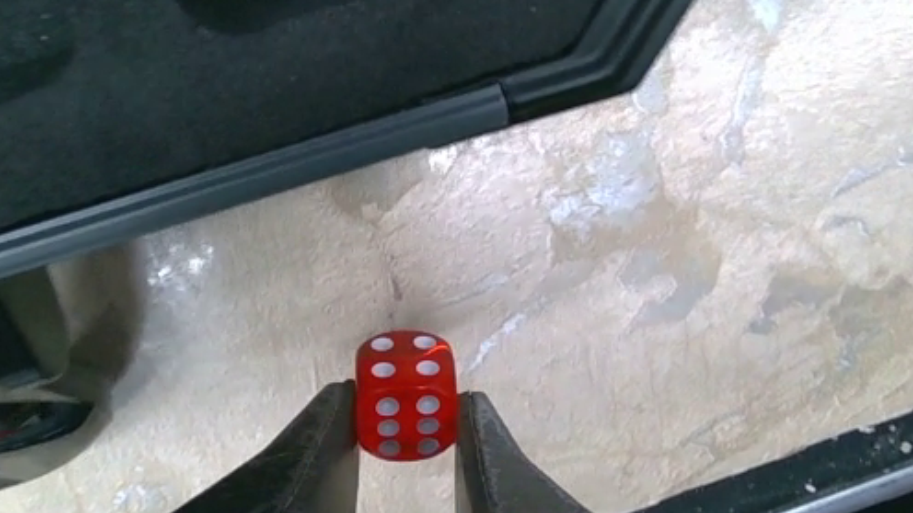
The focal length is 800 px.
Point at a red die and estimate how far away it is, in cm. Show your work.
Position in the image: (407, 396)
Endpoints: (358, 396), (457, 396)
Size in pixels = 457 − 358 = 99 px
Real size ≈ 1.8 cm
Distance = focal length × real size ÷ size in pixels = 800 × 1.8 ÷ 99 = 14.5 cm
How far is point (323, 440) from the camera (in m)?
0.11
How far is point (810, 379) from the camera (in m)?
0.19
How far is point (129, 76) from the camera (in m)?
0.08
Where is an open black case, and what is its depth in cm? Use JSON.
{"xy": [580, 76], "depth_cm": 9.0}
